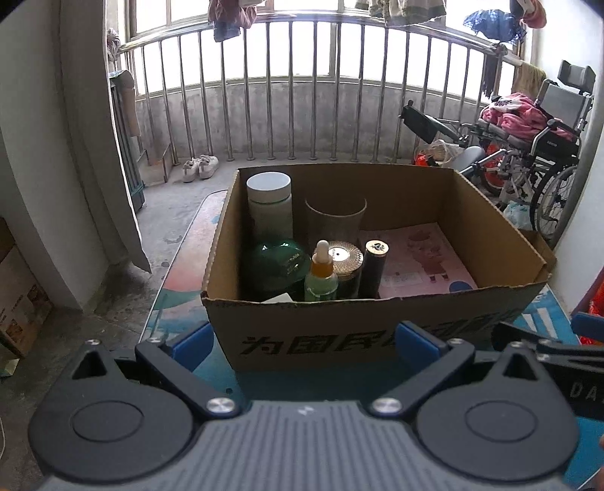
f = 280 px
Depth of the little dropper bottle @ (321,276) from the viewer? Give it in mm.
approx. 260mm

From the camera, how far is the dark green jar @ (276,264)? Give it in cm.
approx. 29.3cm

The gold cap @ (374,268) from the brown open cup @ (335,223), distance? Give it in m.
approx. 0.075m

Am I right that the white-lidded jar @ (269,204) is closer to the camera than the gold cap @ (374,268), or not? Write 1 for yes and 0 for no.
0

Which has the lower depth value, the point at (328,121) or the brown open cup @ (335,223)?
the brown open cup @ (335,223)

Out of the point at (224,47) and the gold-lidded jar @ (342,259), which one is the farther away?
the point at (224,47)

